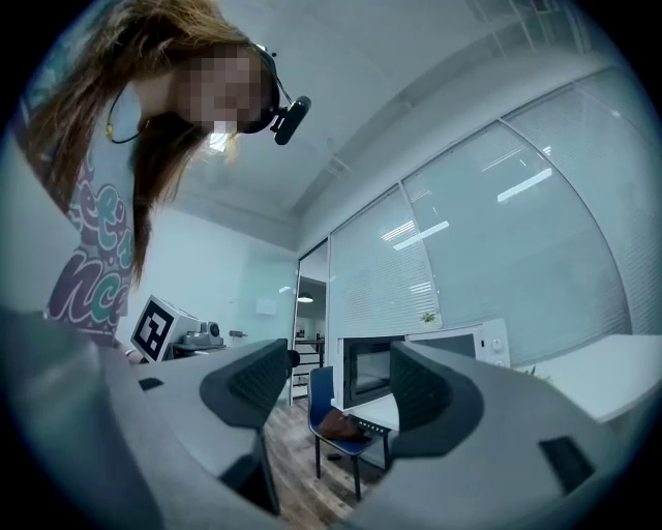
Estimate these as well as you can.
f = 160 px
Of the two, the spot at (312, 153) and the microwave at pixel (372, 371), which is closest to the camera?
From the camera's viewpoint, the closer of the spot at (312, 153) and the microwave at pixel (372, 371) is the microwave at pixel (372, 371).

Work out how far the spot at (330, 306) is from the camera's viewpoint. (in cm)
The spot at (330, 306) appears at a camera distance of 160.9cm.

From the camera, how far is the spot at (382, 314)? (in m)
Measured from the camera, the spot at (382, 314) is 1.117m away.

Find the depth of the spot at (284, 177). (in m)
Relative to the camera, the spot at (284, 177) sits at a depth of 2.264m.

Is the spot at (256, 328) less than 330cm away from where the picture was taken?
Yes.

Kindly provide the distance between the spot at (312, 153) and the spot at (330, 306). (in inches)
The Euclidean distance from the spot at (312, 153) to the spot at (330, 306) measures 82.0in.

